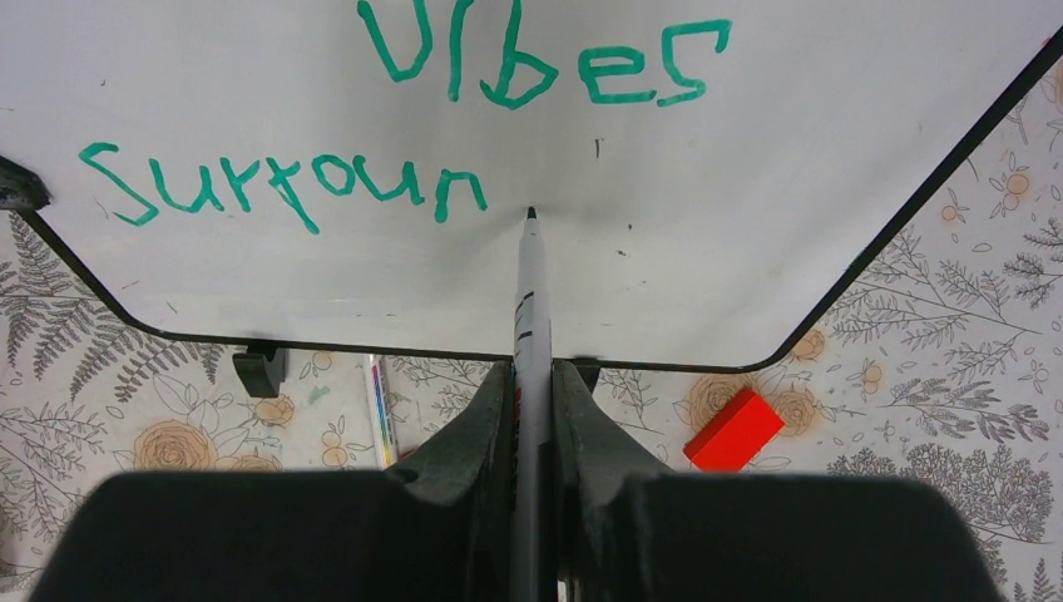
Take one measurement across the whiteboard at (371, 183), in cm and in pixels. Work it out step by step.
Physical span ≈ 27.5 cm
Endpoints: (47, 183), (921, 183)
Span in pixels = 921 − 47 = 874 px
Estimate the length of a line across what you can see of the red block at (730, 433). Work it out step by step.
Physical span ≈ 2.9 cm
Endpoints: (714, 417), (752, 455)
Span in pixels = √((752 − 714)² + (455 − 417)²) = 54 px
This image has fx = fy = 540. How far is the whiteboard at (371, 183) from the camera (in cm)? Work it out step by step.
Depth = focal length × physical span ÷ span in pixels = 540 × 27.5 ÷ 874 = 17.0 cm
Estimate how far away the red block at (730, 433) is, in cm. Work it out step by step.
Depth = focal length × physical span ÷ span in pixels = 540 × 2.9 ÷ 54 = 29.0 cm
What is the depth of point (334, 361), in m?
0.275
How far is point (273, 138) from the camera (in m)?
0.155
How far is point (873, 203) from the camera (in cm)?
17.7
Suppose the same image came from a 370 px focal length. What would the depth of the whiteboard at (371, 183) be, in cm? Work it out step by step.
Depth = focal length × physical span ÷ span in pixels = 370 × 27.5 ÷ 874 = 11.6 cm
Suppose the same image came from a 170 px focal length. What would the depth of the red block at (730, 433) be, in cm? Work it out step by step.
Depth = focal length × physical span ÷ span in pixels = 170 × 2.9 ÷ 54 = 9.1 cm
